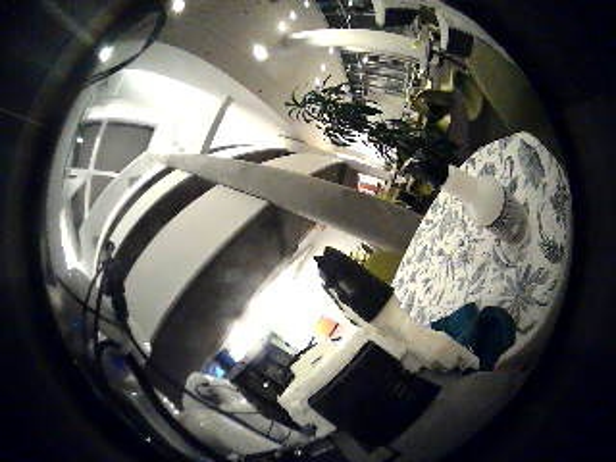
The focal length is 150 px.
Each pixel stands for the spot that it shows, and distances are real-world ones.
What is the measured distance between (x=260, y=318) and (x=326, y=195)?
155.24 inches

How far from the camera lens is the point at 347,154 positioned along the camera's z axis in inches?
179.74

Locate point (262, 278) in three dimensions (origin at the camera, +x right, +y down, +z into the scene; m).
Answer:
(-0.874, 1.045, 2.864)

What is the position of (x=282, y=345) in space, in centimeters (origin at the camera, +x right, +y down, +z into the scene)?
(-68.7, 347.9, 355.3)

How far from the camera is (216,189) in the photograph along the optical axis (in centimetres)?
248.3

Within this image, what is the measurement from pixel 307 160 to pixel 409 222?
2.901m

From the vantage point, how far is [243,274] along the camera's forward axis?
226.5 cm

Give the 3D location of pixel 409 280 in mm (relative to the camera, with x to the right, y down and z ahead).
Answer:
(460, 235, 546)

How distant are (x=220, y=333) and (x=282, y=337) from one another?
218.2 cm

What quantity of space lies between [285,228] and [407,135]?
7.840 ft

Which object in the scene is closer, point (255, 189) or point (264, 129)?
point (255, 189)

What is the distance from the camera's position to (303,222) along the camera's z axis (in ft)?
10.795

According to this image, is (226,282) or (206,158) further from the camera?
(206,158)

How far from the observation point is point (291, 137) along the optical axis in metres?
4.781

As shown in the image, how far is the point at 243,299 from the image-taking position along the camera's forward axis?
100.63 inches

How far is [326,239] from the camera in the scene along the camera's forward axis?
5249mm

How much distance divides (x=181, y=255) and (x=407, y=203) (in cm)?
393.3

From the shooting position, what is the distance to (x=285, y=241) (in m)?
3.032

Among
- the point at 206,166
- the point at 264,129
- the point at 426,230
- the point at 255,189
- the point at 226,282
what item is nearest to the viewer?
the point at 426,230

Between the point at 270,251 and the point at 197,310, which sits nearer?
the point at 197,310

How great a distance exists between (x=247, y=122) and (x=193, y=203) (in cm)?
323.5

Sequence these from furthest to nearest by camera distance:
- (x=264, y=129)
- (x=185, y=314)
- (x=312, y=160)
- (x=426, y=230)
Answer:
(x=264, y=129), (x=312, y=160), (x=185, y=314), (x=426, y=230)

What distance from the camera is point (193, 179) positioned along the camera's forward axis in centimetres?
285.9
